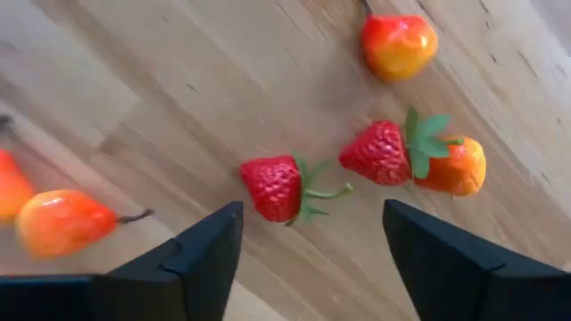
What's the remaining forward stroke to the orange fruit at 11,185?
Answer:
roughly 0.017 metres
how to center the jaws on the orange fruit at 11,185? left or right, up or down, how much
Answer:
0.133 metres to the left, 0.001 metres up
